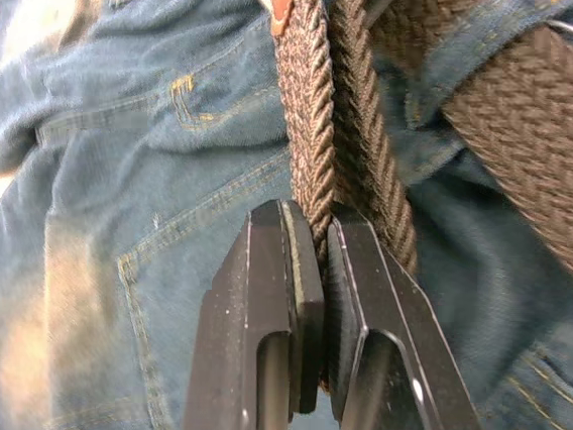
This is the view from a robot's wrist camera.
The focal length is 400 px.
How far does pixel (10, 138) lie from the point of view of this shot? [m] 0.302
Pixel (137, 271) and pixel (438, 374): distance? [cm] 21.0
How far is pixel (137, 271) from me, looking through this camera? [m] 0.235
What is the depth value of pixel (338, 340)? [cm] 6.7
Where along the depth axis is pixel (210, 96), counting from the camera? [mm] 213
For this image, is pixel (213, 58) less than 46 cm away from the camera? yep
